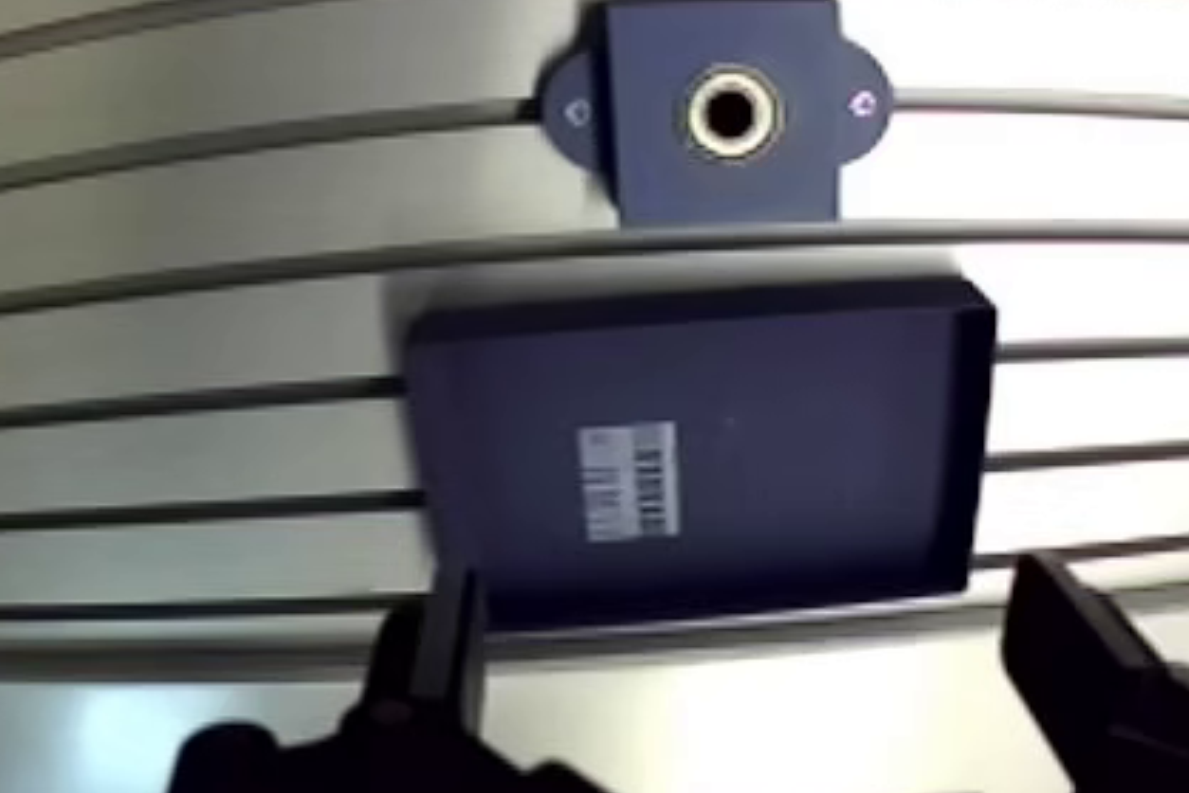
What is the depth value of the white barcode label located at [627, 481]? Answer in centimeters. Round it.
The depth is 42 centimeters.

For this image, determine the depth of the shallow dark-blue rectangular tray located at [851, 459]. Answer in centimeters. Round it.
Maybe 42 centimeters.

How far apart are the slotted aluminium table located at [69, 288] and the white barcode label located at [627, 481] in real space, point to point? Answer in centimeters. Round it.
~23 centimeters

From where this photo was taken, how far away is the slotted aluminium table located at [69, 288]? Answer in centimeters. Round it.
Estimated at 39 centimeters.

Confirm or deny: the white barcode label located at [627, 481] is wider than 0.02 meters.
yep

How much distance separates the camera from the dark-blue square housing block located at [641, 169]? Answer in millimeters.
Close to 342 millimeters.

